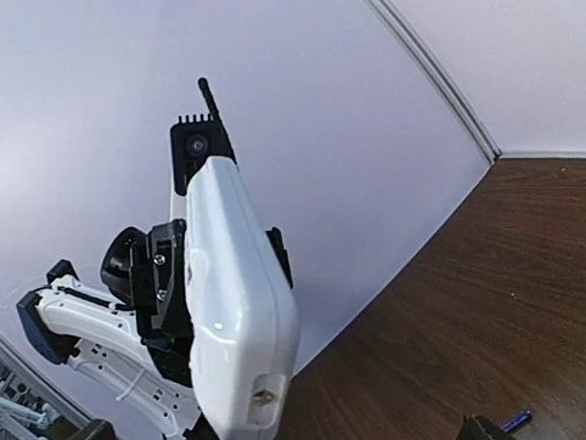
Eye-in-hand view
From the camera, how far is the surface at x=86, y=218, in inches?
Around 27 inches.
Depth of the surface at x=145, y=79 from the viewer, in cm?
Around 68 centimeters.
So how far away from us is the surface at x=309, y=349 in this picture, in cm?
Around 79 centimeters.
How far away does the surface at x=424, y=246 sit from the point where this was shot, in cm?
Around 77 centimeters.
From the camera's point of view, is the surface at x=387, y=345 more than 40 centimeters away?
Yes.
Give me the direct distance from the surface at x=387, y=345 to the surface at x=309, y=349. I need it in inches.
Around 9 inches.
